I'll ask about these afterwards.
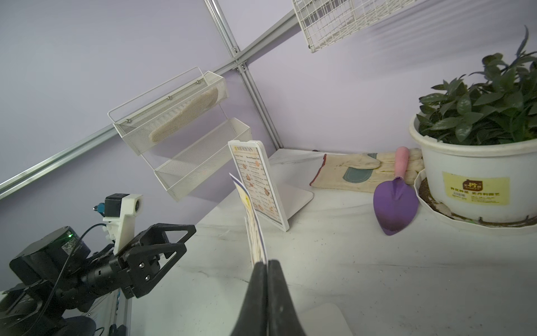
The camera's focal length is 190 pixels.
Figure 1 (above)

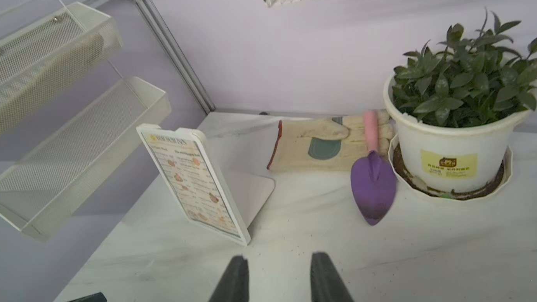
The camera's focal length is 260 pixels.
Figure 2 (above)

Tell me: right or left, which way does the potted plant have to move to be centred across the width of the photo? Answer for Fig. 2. left
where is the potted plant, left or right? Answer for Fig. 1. right
